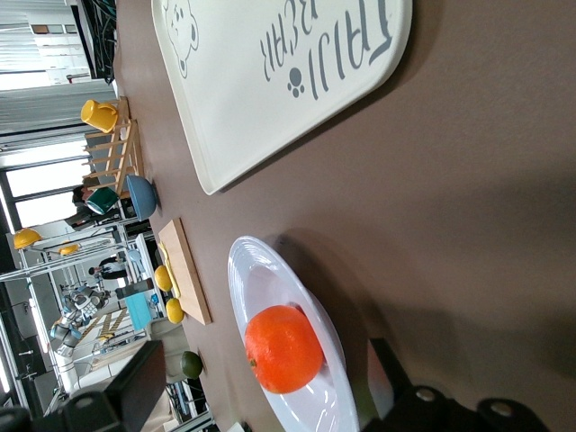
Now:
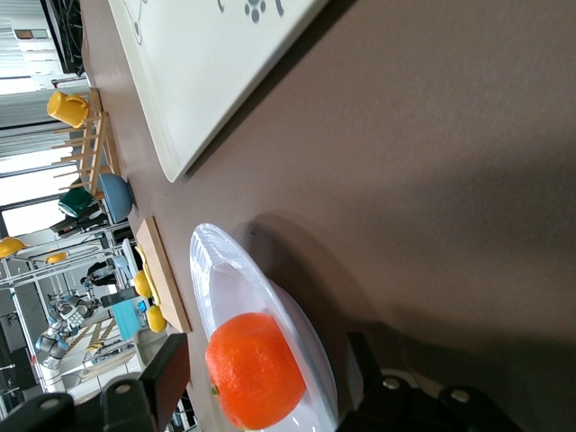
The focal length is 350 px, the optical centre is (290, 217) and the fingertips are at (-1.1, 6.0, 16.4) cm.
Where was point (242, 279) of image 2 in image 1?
[274, 279]
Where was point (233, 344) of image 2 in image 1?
[268, 328]
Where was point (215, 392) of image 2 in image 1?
[253, 364]
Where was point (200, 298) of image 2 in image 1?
[234, 293]
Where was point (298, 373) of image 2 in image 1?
[319, 351]
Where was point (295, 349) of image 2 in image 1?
[319, 332]
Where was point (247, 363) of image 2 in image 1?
[279, 342]
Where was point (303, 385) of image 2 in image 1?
[322, 360]
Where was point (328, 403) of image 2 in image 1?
[344, 372]
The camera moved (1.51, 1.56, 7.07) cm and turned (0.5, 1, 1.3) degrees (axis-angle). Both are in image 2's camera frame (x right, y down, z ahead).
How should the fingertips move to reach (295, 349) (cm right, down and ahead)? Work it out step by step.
Match in image 1: (319, 332)
Lens distortion: small
With the camera's turn undone = (319, 332) rotated by (-0.5, -1, -1.3) degrees = (316, 335)
Parallax in x = 316 − 295 = 21 px
Pixels from centre = 316 − 290 = 26 px
Depth = (focal length × move right − pixels from centre × move ahead) ÷ parallax = (350 × 1.51 − 26 × 7.07) ÷ 21 = (528.5 − 183.82) ÷ 21 = 344.68 ÷ 21 = 16.4 cm
Right of the camera = (x − centre x) × depth ÷ focal length = (295 − 290) × 16.4 ÷ 350 = 0.2 cm
Down from the camera = (y − centre y) × depth ÷ focal length = (349 − 217) × 16.4 ÷ 350 = 6.2 cm
Offset = (right, down, depth) − fingertips = (0.2, 6.2, 16.4) − (-1.1, 6.0, 16.4) = (1.3, 0.2, 0.0) cm
Would the fingertips close on that exact spot? yes
